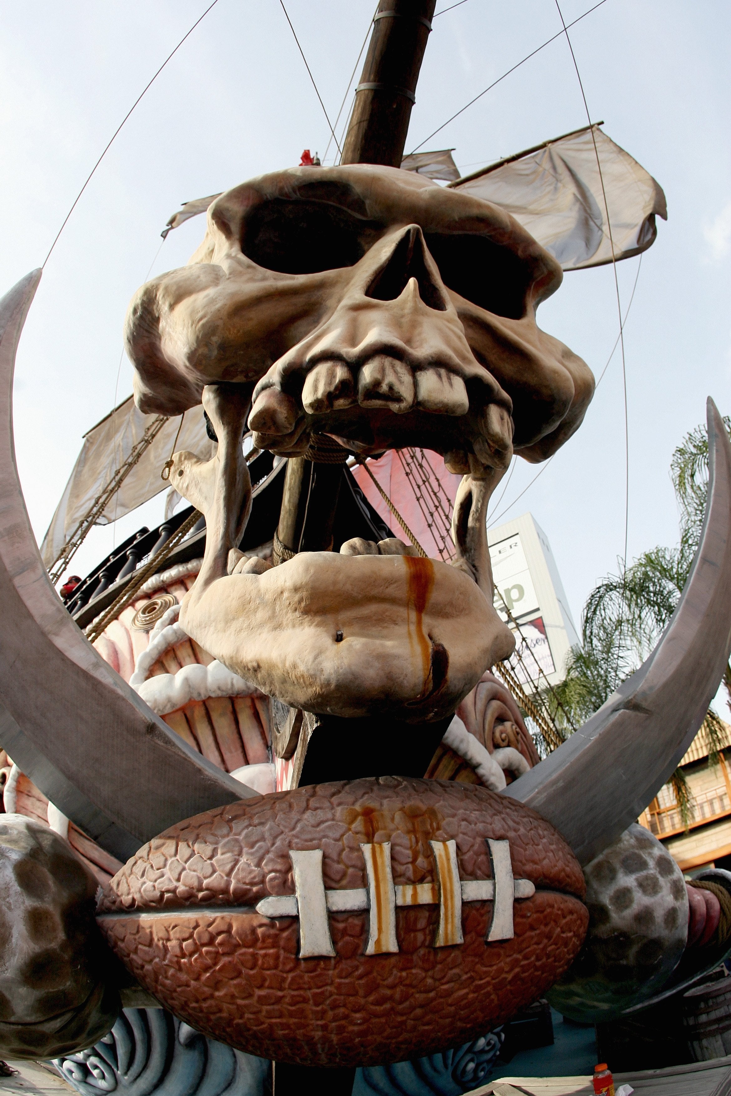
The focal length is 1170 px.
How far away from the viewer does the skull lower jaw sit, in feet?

approx. 15.5 feet

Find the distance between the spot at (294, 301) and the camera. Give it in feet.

approx. 16.7 feet

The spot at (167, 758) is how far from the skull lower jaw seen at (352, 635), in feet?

approx. 3.3 feet

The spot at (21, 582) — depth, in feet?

approx. 16.4 feet

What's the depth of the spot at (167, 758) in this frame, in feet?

approx. 16.4 feet

